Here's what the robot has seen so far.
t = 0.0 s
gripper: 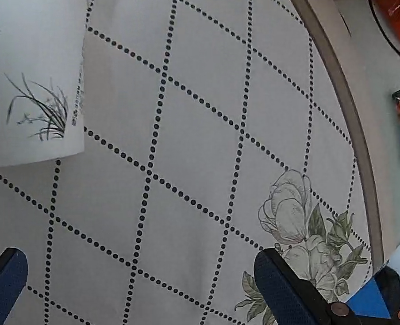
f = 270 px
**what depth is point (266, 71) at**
18.5 cm

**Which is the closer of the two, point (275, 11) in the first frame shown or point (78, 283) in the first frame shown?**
Point (78, 283) in the first frame shown

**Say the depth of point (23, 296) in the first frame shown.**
14.2 cm

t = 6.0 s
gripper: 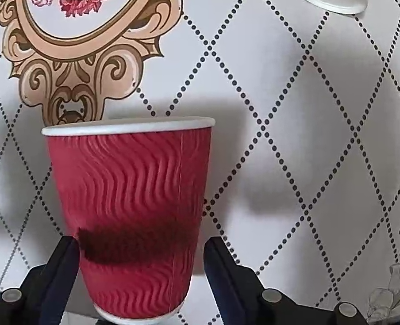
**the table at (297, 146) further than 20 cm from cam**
No

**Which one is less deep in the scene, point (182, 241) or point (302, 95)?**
Point (182, 241)

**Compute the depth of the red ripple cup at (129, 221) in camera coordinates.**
10.5 cm

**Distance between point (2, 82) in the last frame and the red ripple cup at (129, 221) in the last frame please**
19.3 cm

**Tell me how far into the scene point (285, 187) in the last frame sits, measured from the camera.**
17.1 cm

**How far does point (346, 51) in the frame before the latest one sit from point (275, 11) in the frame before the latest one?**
7.7 cm

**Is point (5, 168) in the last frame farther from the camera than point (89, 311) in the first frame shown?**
Yes

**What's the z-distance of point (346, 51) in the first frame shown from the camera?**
20.7 cm

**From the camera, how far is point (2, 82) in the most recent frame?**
18.8 cm

